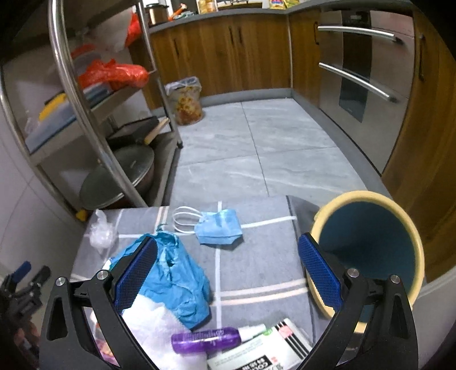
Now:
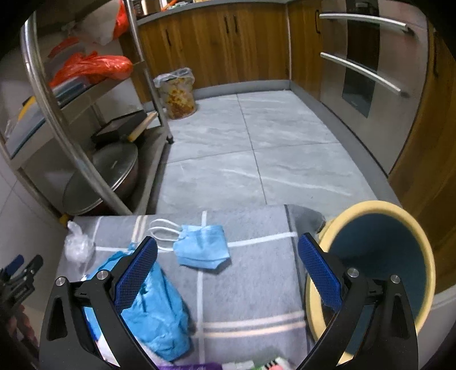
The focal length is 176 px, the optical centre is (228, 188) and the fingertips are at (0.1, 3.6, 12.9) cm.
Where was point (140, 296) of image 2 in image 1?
[168, 268]
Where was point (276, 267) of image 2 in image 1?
[280, 243]
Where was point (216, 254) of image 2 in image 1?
[232, 231]
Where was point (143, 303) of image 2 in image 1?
[170, 274]
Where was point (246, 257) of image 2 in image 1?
[255, 236]
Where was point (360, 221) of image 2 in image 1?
[349, 207]
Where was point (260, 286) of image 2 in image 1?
[268, 258]
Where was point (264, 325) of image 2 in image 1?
[272, 291]
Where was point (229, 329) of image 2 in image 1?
[243, 296]
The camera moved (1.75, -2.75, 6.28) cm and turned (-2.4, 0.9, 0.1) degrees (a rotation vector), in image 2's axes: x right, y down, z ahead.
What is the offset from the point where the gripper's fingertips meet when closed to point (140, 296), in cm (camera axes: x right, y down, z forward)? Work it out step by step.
In image 1: (168, 268)
Lens distortion: too large to triangulate
Depth ~ 16.7 cm
Right of the camera ~ -10.9 cm
Down from the camera ~ 13.6 cm
Offset = (right, down, depth) - fingertips = (-10.9, 13.6, 16.7) - (0.1, 3.6, 12.9) = (-11.0, 10.0, 3.8) cm
Between the fingers? no
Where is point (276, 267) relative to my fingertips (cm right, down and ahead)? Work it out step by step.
In image 1: (280, 243)
Lens distortion: too large to triangulate
Depth ~ 21.6 cm
Right of the camera ~ 6.5 cm
Down from the camera ~ 10.8 cm
Offset = (right, down, depth) - fingertips = (6.5, 10.8, 21.6) - (0.1, 3.6, 12.9) = (6.4, 7.2, 8.7) cm
Between the fingers? no
